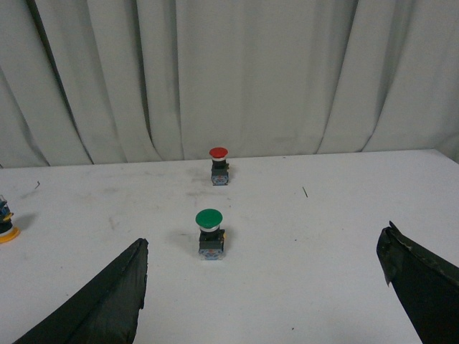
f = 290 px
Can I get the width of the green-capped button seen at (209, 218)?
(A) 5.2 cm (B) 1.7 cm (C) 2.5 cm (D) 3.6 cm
(D)

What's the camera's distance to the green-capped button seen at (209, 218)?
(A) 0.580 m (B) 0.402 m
(B)

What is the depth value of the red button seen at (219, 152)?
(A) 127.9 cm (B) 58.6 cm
(B)

